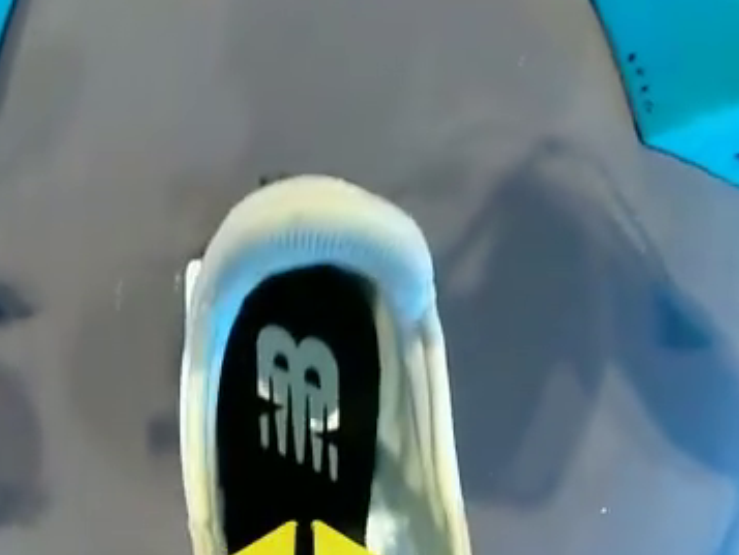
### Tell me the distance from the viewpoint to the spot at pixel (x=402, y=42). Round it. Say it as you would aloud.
twenty-two centimetres

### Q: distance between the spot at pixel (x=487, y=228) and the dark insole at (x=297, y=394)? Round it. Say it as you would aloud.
thirteen centimetres

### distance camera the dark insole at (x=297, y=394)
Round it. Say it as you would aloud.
fourteen centimetres

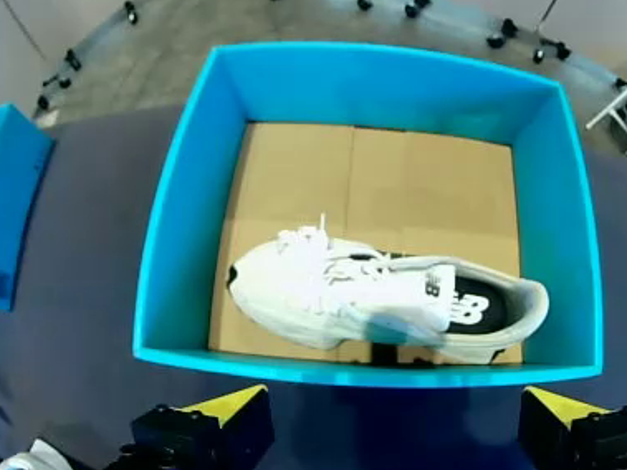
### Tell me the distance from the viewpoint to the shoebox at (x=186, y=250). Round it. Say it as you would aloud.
thirty-two centimetres

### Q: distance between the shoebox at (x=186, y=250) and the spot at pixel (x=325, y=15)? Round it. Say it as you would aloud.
one hundred seventy-seven centimetres

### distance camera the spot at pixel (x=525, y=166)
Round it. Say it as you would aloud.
thirty-six centimetres

